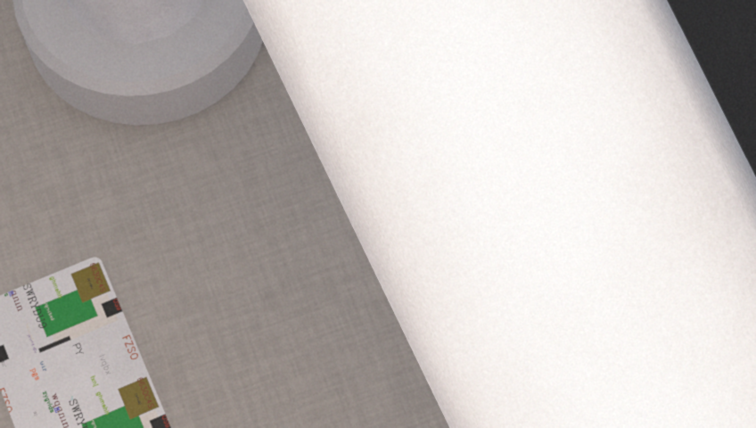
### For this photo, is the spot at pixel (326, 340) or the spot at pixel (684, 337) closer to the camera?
The spot at pixel (684, 337).

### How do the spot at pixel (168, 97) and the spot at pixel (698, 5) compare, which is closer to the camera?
The spot at pixel (168, 97).

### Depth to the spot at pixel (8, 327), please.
Roughly 25.6 inches.

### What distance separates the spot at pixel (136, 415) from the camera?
Roughly 25.1 inches.

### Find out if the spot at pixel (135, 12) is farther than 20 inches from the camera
Yes.

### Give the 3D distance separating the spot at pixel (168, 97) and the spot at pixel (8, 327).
Roughly 4.3 inches.

